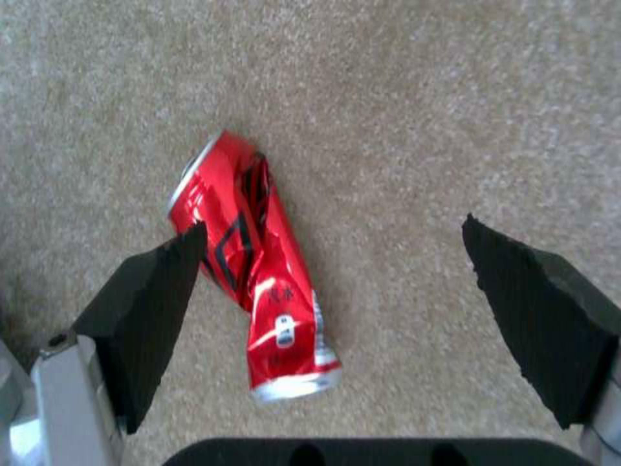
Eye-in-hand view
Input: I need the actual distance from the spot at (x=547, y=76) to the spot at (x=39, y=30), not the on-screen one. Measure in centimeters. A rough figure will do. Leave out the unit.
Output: 33
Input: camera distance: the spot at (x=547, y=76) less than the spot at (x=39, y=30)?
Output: yep
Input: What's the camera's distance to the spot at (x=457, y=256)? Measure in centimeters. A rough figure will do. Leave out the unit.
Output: 19
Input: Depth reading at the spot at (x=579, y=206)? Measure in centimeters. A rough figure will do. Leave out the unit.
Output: 18
